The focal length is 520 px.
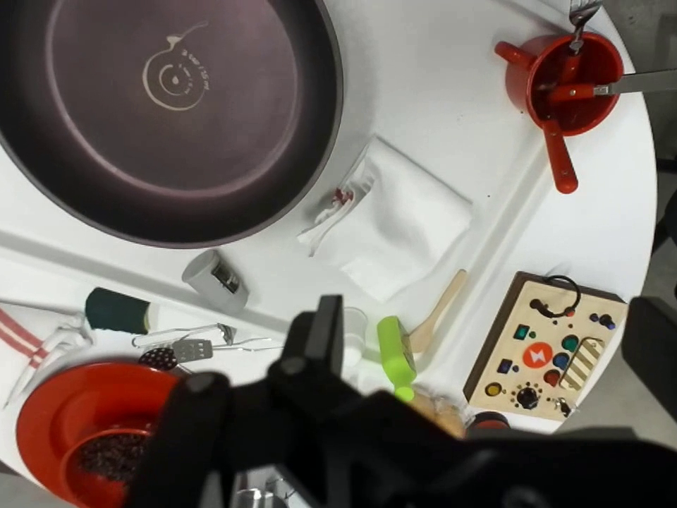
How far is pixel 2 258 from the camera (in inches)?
23.41

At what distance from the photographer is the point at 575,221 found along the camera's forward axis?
0.600m

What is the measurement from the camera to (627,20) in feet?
3.999

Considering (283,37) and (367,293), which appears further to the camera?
(367,293)

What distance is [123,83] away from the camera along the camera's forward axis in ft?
1.703

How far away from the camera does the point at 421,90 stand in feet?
1.742

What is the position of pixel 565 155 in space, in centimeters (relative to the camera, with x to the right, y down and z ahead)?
(19.3, -8.4, 42.5)

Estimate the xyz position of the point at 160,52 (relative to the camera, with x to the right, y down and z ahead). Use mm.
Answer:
(-167, -191, 508)

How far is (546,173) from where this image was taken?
55.5cm

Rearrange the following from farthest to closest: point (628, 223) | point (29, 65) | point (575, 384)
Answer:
point (575, 384) → point (628, 223) → point (29, 65)

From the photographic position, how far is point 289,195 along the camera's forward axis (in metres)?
0.536

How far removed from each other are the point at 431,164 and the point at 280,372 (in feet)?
1.571

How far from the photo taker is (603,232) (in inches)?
23.92

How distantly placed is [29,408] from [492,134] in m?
0.645

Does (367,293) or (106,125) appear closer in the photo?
(106,125)

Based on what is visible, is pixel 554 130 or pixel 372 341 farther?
pixel 372 341

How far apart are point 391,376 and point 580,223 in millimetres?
291

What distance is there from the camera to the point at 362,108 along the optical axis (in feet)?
1.765

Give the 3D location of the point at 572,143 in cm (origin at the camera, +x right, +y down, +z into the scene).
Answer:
(26.2, -12.4, 56.0)

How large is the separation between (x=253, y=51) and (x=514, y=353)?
1.526 feet

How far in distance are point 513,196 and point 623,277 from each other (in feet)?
0.651

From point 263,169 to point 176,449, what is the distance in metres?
0.479

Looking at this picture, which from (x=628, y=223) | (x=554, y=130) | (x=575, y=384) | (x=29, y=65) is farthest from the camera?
(x=575, y=384)
